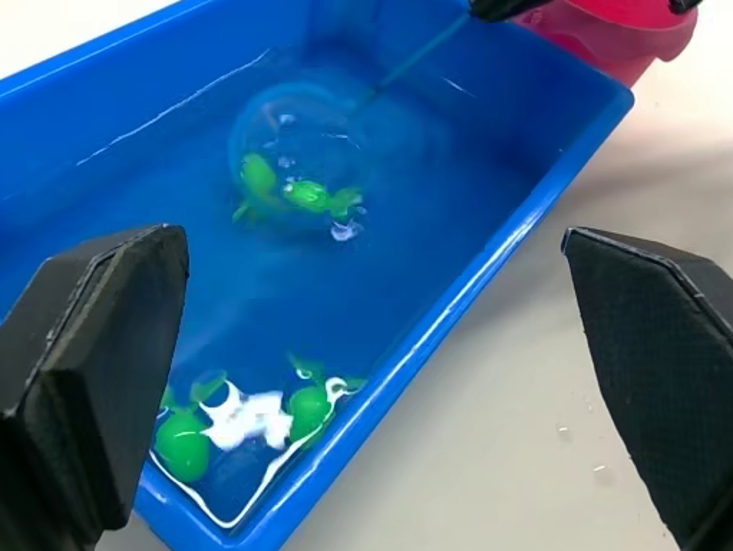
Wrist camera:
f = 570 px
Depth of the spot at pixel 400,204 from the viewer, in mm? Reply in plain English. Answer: Seen from the camera, the spot at pixel 400,204 lies at a depth of 302 mm.
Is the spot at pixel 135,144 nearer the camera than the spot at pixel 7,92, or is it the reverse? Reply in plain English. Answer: Between the spot at pixel 7,92 and the spot at pixel 135,144, the nearer to the camera turns out to be the spot at pixel 7,92.
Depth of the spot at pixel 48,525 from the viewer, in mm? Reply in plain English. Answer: The photo places the spot at pixel 48,525 at a depth of 61 mm.
